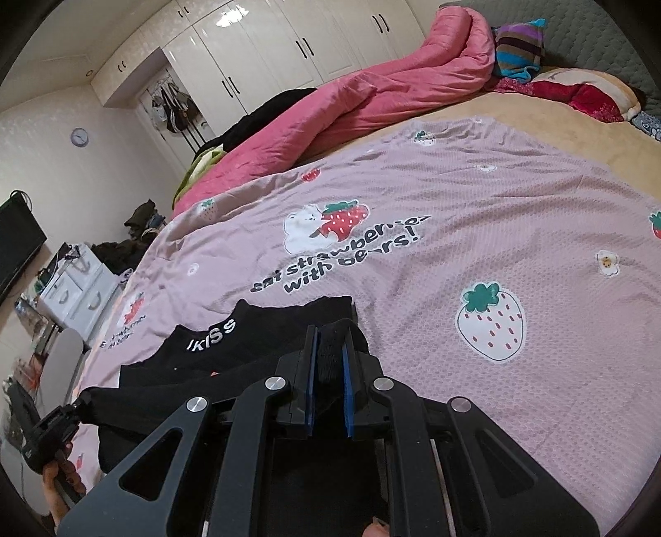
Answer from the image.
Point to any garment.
231,343
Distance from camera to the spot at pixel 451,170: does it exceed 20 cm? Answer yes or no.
yes
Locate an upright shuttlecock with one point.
No upright shuttlecock in view, so I can't say.
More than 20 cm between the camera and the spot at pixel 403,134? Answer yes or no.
yes
